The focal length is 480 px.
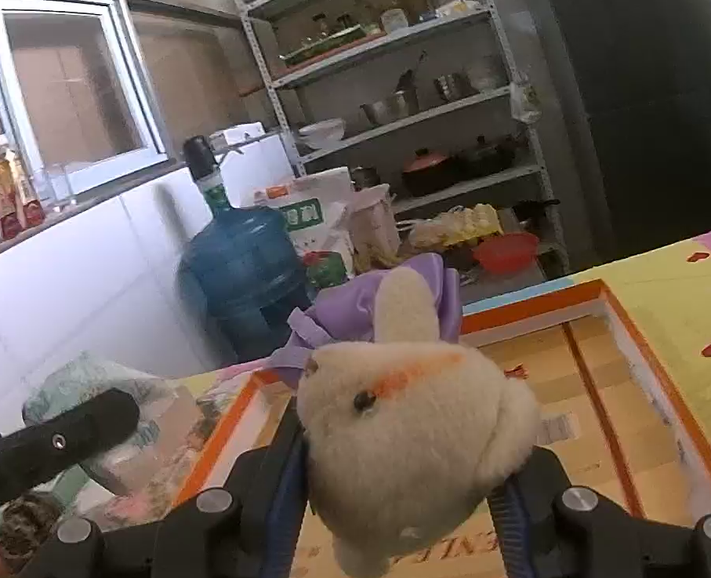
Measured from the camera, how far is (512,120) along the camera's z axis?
2064 mm

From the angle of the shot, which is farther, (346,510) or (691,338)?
(691,338)

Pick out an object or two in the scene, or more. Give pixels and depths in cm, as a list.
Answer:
- purple bow (333,317): 13.2 cm

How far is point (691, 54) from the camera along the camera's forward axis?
135.5 centimetres

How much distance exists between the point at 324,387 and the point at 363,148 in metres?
2.210

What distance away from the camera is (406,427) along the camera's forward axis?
0.279 ft

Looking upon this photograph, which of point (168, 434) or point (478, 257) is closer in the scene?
point (168, 434)

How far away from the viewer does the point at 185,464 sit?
0.971ft

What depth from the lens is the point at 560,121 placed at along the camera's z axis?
1.995 metres

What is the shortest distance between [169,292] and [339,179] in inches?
24.52

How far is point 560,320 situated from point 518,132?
1.842 m

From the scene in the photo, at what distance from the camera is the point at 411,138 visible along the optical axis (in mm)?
2172

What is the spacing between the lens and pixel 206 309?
1176mm

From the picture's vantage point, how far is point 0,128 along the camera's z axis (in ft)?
2.479

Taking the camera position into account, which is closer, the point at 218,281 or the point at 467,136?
the point at 218,281

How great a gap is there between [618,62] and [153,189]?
1.621m

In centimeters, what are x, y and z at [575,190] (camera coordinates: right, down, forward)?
(105.4, -47.4, 211.1)

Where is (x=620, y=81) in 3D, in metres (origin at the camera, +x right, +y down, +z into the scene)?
(0.971, -0.776, 1.473)
